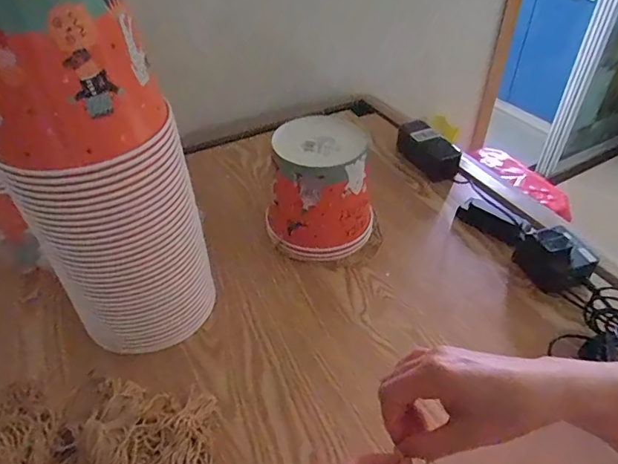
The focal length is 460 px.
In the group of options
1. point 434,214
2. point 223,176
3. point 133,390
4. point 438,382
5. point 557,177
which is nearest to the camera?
point 438,382

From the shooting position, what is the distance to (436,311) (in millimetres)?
599

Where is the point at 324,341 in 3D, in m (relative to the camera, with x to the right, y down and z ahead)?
(0.019, 0.135, 0.567)

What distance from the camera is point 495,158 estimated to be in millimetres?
1155

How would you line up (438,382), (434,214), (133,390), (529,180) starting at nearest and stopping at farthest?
(438,382) → (133,390) → (434,214) → (529,180)

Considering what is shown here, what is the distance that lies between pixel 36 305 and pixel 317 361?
37.0 centimetres

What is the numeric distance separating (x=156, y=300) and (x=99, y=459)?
175 mm

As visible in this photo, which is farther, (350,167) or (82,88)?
(350,167)

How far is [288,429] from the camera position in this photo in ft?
1.59

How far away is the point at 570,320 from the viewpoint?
57.8 cm

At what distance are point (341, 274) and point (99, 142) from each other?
36.6cm

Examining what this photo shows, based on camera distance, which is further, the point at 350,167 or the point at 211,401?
the point at 350,167

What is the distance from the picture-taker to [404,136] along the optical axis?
2.760 feet

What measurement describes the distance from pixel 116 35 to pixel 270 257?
1.231 feet

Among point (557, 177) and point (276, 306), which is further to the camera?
point (557, 177)

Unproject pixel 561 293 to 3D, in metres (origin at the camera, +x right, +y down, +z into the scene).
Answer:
(0.334, 0.081, 0.607)

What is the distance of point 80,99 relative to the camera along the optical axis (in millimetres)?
354

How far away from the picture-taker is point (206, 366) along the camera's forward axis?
0.54m

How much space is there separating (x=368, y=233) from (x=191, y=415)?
355 millimetres

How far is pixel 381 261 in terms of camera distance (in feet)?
2.16

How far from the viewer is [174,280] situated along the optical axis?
0.53 metres

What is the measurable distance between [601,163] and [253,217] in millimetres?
2152

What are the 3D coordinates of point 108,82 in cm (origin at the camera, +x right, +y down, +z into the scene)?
(-15.8, -11.8, 36.2)
